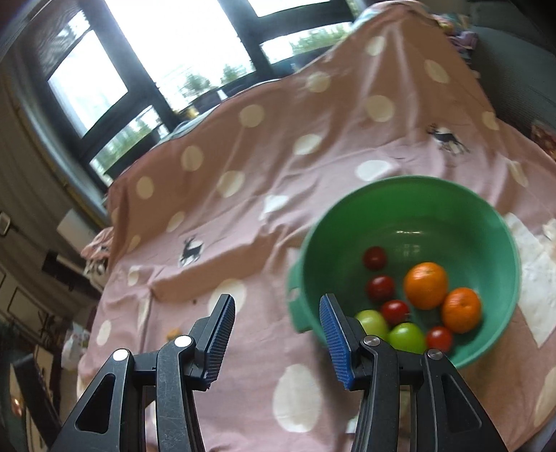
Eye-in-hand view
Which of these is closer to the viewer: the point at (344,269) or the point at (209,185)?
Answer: Going with the point at (344,269).
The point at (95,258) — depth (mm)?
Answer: That's 620 mm.
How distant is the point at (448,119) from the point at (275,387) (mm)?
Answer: I get 584 mm.
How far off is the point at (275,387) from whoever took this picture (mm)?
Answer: Estimated at 187 mm.
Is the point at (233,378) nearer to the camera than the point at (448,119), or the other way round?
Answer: Looks like the point at (233,378).
